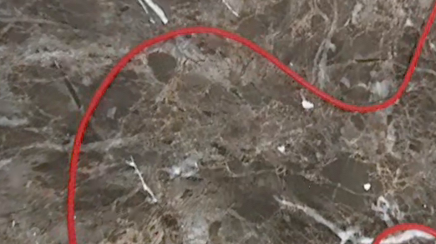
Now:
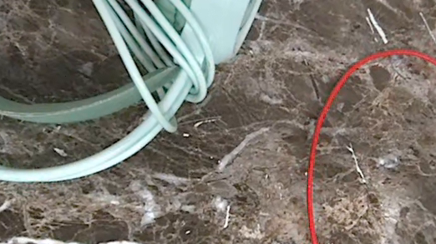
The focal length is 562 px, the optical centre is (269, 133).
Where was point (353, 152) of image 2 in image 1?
[136, 167]
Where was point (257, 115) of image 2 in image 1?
out of view
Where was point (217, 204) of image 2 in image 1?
out of view
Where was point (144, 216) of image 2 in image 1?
out of view
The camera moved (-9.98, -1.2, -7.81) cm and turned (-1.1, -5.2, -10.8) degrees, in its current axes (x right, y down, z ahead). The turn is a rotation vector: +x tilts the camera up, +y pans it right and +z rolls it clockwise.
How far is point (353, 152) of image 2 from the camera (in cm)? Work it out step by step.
In image 1: (136, 167)
Lens distortion: small
With the camera's turn undone = (136, 167) rotated by (1.1, 5.2, 10.8) degrees = (186, 135)
Disparity in x = 186 - 353 = -167 px
Pixels from centre = 186 - 269 = -83 px
Depth = (focal length * move right - pixels from centre * move ahead) / disparity = (562 * (-9.98) - (-83) * (-7.81)) / (-167) = (-5608.76 - 648.23) / (-167) = -6256.99 / (-167) = 37.5 cm
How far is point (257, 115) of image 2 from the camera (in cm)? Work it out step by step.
In image 1: out of view, so can't triangulate
Estimated depth ≈ 36.1 cm
